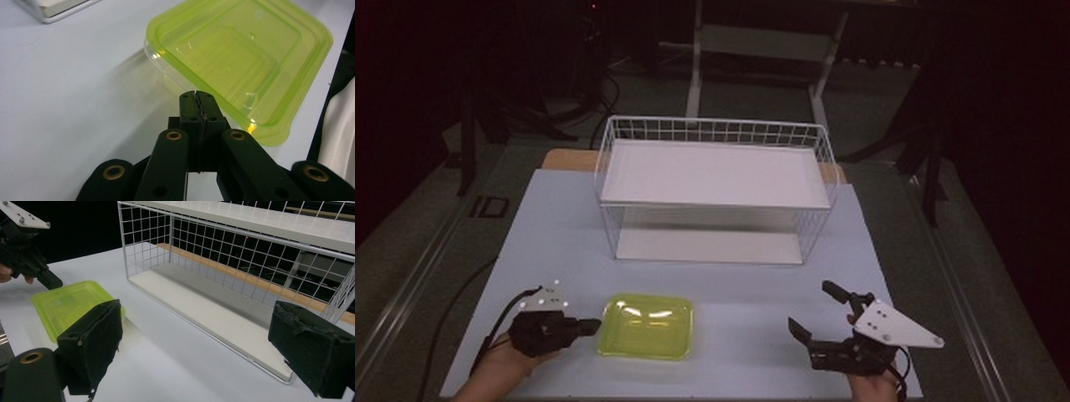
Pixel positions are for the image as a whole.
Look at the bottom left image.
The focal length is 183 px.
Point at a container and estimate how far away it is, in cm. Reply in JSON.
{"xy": [70, 305], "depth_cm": 33.7}
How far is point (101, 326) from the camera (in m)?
0.073
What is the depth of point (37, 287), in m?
0.426
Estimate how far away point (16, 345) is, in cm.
28.9
